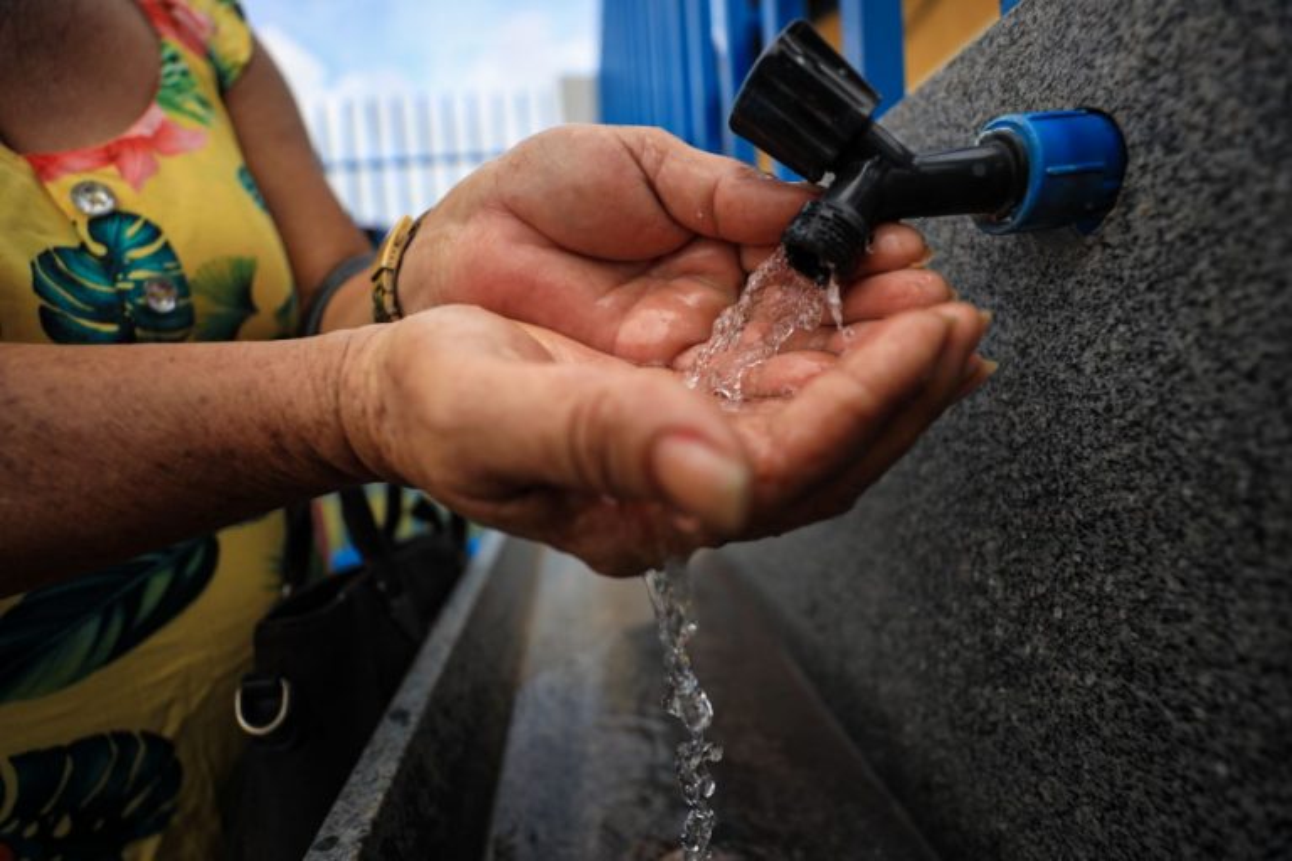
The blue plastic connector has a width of thirty-four millimetres.
